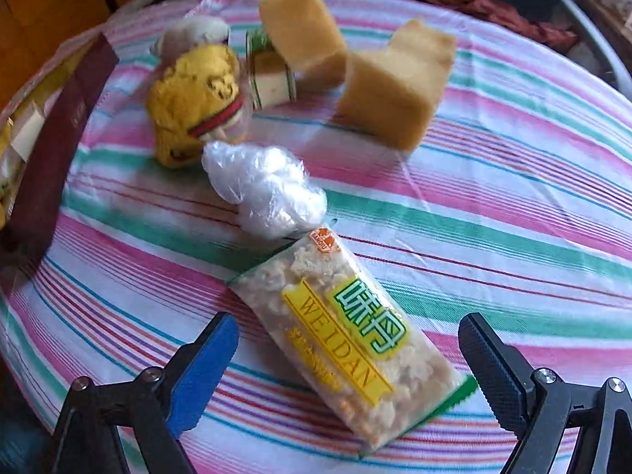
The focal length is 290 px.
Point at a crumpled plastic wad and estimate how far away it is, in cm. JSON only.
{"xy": [265, 190], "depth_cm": 12.0}
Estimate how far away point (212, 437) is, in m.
0.103
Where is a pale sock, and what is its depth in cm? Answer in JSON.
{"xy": [191, 34], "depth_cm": 16.6}
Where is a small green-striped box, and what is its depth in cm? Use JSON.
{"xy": [271, 76], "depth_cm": 15.7}
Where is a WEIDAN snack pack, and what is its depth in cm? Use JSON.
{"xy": [349, 334], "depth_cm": 10.8}
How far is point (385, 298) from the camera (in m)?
0.117
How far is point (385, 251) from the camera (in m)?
0.144
